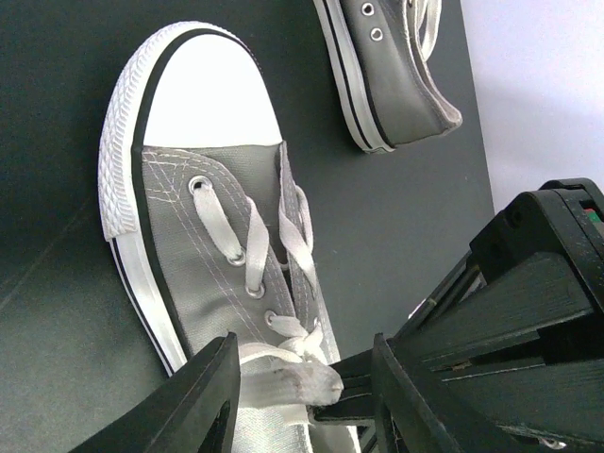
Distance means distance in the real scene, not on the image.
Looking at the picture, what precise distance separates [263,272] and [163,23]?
5.29 inches

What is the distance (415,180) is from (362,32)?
0.572 ft

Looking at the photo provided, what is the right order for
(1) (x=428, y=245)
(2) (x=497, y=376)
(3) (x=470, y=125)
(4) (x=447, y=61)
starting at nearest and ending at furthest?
1. (2) (x=497, y=376)
2. (1) (x=428, y=245)
3. (4) (x=447, y=61)
4. (3) (x=470, y=125)

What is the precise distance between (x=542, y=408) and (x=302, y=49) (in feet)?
0.825

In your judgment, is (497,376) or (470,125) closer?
(497,376)

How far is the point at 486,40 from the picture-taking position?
1.802ft

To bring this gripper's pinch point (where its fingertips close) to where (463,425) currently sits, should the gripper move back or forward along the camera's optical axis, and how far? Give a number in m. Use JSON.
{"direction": "back", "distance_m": 0.042}

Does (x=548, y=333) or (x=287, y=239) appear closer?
(x=548, y=333)

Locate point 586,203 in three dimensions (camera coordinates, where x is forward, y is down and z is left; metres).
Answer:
(0.116, -0.008, -0.090)

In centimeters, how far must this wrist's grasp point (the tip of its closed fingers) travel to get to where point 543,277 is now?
6.7

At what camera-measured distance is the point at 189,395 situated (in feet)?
0.205

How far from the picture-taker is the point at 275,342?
0.157m

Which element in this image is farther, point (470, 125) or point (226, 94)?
point (470, 125)

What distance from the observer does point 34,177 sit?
138mm

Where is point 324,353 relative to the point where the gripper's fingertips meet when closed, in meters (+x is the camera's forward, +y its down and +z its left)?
(0.071, 0.023, -0.009)

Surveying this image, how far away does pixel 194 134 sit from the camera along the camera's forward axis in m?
0.148

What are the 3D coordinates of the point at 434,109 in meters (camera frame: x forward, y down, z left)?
(0.263, -0.085, -0.094)

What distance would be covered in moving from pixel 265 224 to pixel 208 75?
0.218 feet

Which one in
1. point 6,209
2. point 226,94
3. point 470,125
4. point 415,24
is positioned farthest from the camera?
point 470,125

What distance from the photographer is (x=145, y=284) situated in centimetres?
14.4

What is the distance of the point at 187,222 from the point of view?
14.8 cm

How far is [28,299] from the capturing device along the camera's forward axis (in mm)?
135

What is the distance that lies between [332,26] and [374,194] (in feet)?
0.450

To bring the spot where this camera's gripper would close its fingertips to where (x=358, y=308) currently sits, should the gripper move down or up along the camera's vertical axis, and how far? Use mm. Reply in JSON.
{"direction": "down", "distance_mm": 30}

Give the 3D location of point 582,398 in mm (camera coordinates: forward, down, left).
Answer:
(86, 40, -66)

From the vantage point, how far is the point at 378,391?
0.088 metres

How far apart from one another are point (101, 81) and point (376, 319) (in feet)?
0.846
